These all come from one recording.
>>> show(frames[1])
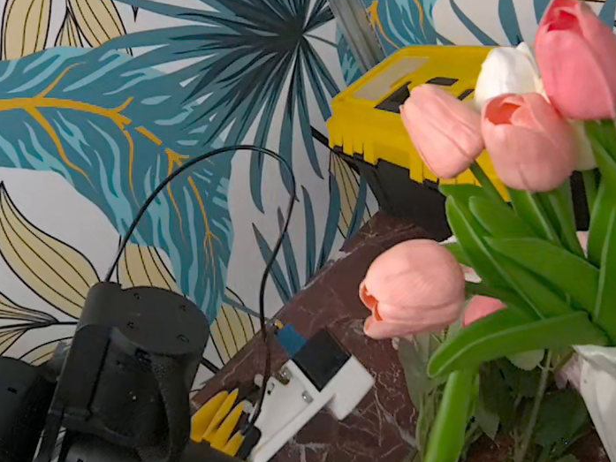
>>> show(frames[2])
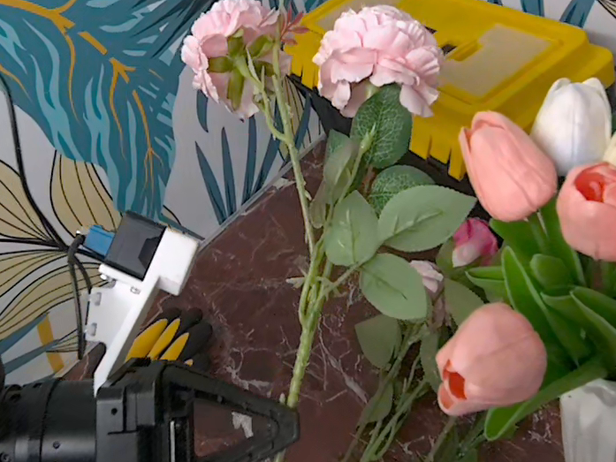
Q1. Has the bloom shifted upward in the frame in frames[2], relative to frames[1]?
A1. No.

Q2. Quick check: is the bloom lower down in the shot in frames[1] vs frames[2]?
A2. No.

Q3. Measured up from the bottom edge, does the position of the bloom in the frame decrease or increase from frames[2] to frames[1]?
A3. Increase.

